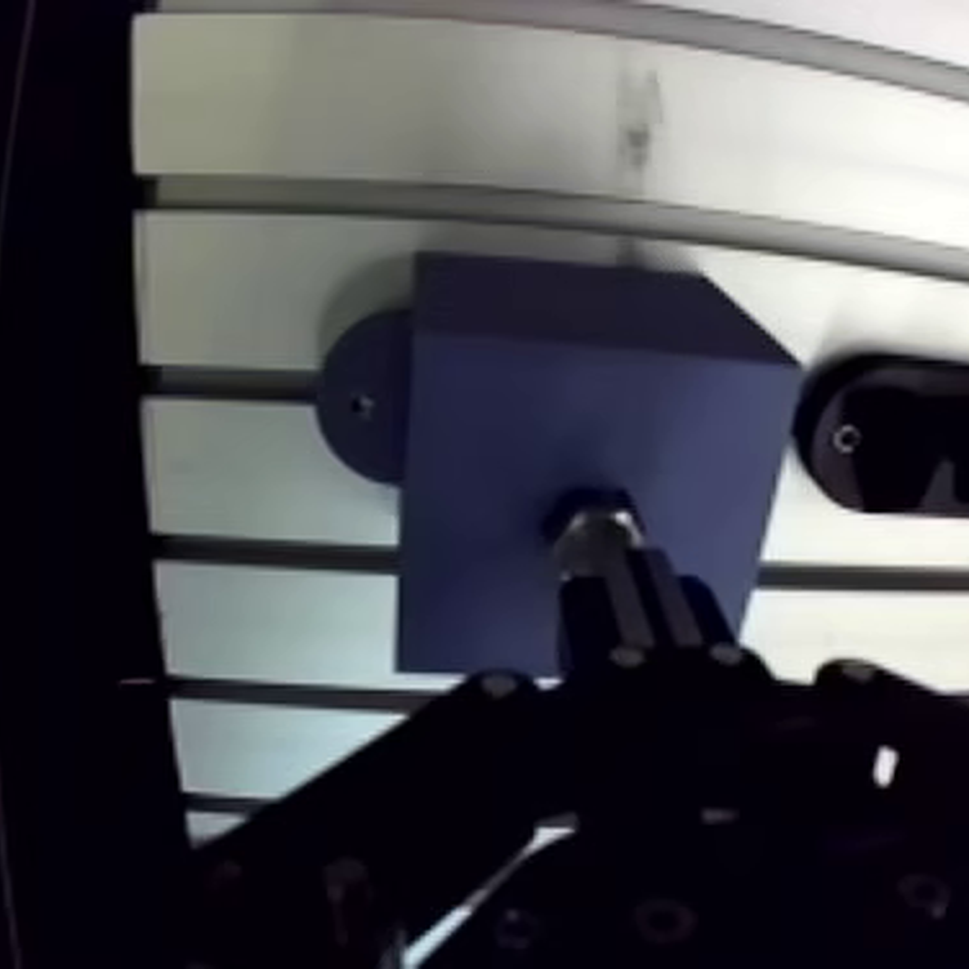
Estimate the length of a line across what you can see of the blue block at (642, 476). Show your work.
Actual span ≈ 7.3 cm
Endpoints: (406, 462), (774, 485)
Span in pixels = √((774 - 406)² + (485 - 462)²) = 369 px
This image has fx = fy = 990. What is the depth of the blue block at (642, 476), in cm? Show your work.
Depth = focal length × actual span / span in pixels = 990 × 7.3 / 369 = 19.6 cm
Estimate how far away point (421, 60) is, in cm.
21.7
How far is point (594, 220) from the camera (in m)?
0.241
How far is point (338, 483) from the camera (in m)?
0.267
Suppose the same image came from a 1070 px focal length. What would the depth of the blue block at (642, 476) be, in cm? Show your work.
Depth = focal length × actual span / span in pixels = 1070 × 7.3 / 369 = 21.2 cm
